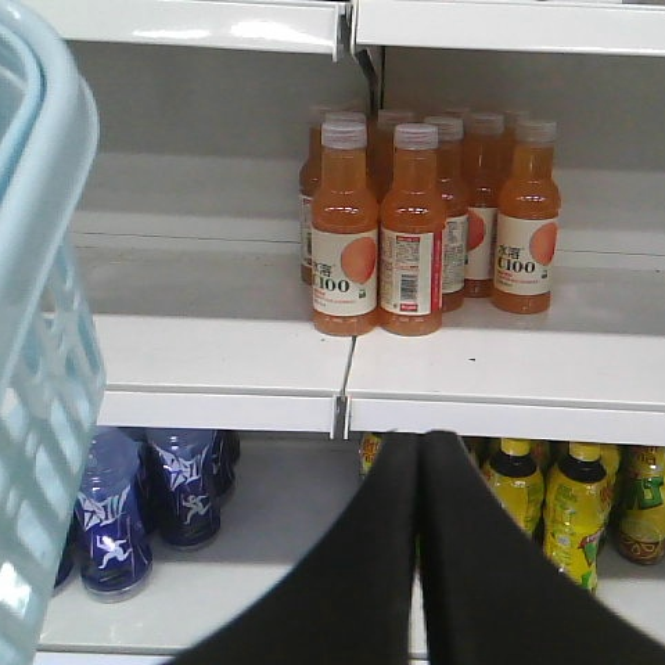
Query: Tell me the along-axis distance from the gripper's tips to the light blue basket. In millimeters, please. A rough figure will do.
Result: About 99 mm
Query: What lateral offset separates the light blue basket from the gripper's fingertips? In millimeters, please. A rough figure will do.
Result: Left: 118 mm
